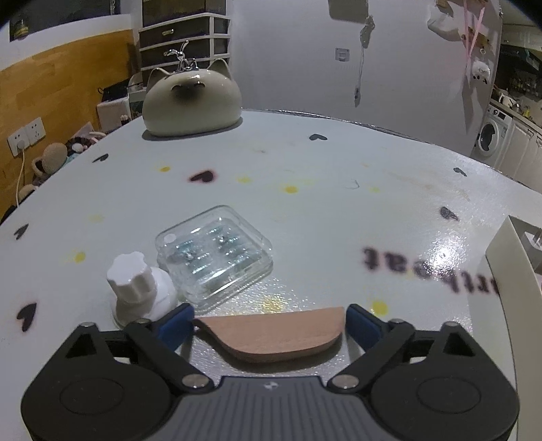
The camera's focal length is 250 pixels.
Taking depth into account, the worktop at (339, 204) and pixel (314, 61) are 0.904m apart.
The worktop at (339, 204) lies at roughly 0.247m from the camera.
Compared with pixel (199, 385), pixel (314, 61) is farther from the lens by 0.827m.
As far as I can tell, pixel (234, 260) is 0.188m from the camera.
